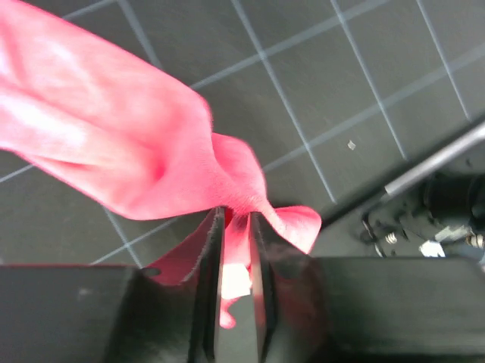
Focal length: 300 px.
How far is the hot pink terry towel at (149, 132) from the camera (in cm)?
27.7
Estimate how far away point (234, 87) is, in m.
0.309
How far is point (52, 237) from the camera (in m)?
0.278
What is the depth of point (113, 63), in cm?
27.0
